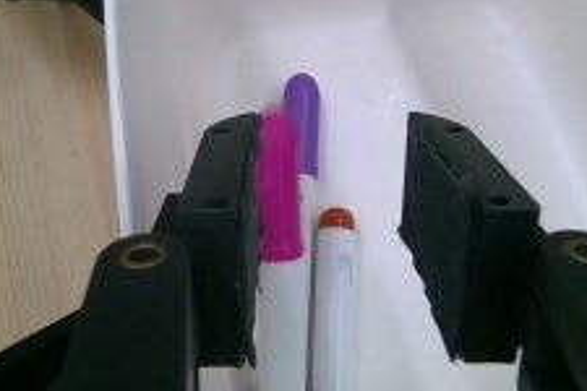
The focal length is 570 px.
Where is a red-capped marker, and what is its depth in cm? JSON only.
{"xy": [335, 303], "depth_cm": 21.1}
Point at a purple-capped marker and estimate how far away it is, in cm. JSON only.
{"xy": [301, 121], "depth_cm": 24.2}
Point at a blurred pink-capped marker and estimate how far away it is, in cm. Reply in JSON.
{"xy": [280, 199], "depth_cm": 21.6}
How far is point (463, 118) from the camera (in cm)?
25.8
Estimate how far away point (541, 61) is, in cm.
26.4
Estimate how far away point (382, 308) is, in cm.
22.5
